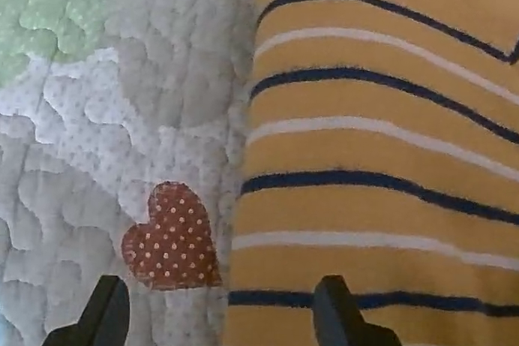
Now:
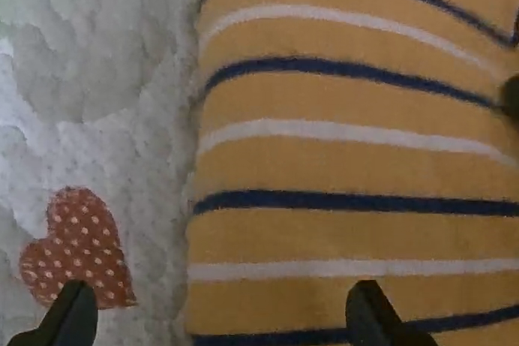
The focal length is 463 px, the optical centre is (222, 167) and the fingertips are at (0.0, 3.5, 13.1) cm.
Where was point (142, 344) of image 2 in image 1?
[222, 320]
